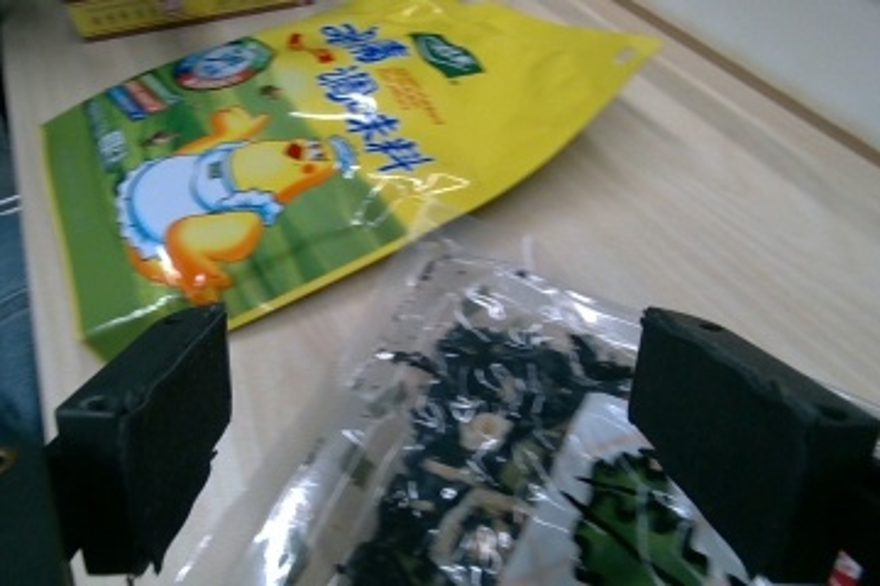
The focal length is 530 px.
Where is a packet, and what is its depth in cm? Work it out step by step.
Position in the image: (250, 167)
Edges: (65, 244), (637, 36)
Span in the image = sqrt((637 - 65)^2 + (244 - 36)^2) = 609 px
Physical span ≈ 20.6 cm
Depth = focal length * physical span / span in the image = 530 * 20.6 / 609 = 17.9 cm
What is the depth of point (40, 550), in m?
0.046
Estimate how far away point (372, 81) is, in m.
0.202
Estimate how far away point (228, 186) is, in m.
0.174
